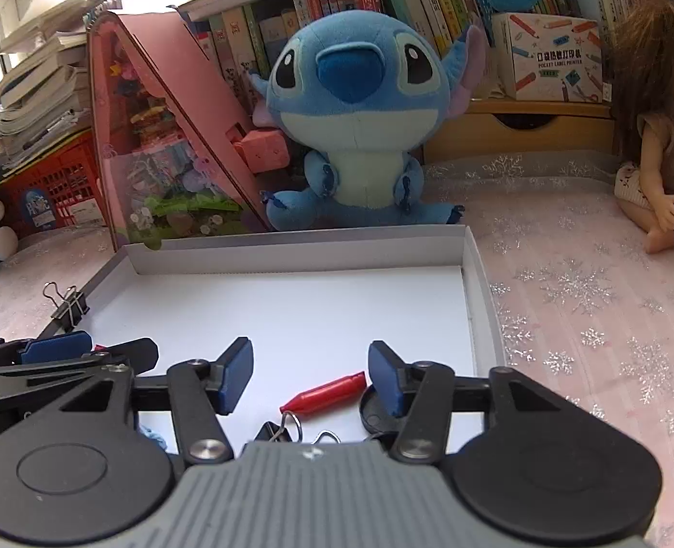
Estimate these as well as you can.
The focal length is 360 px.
1. So how far away from us is the point at column 224, row 544 in this picture? Report lengths in centimetres.
~3.6 cm.
2. How far is the point at column 86, row 432 from where the picture was taken? Report lengths in centimetres.
~5.2 cm.
3. Given the point at column 251, row 259 and the point at column 116, row 393, return the one closer to the camera.
The point at column 116, row 393.
4. From the camera, how far is the point at column 75, row 105? Report lengths in centimetres.
~31.4 cm.
5. For this image, determine the depth of the point at column 507, row 93. Report lengths in centimetres.
~32.1 cm.
6. How much distance separates the camera from the point at column 424, row 153? Report lengths in centimetres.
~34.7 cm.
7. How far is the point at column 116, row 393 located from the point at column 75, row 105? Report lengths in centimetres.
~42.8 cm.
